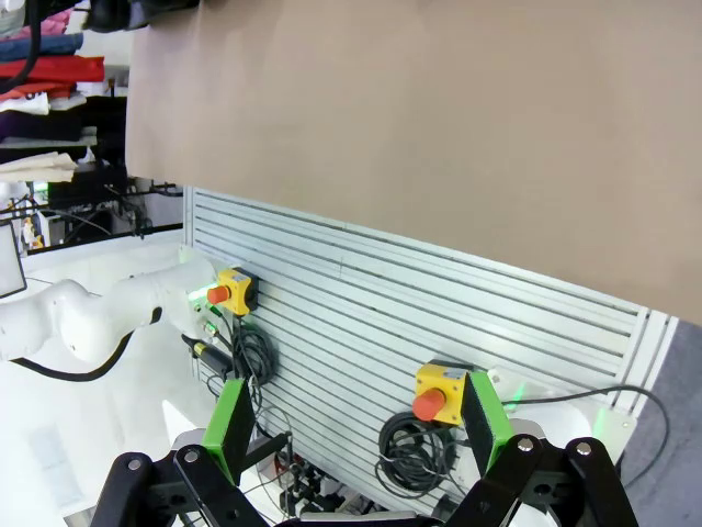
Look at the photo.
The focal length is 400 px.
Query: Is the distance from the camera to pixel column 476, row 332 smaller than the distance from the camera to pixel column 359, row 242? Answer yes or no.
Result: Yes.
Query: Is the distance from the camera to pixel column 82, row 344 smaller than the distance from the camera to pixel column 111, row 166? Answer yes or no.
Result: Yes.
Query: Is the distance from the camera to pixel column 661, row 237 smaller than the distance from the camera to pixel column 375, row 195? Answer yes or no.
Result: Yes.
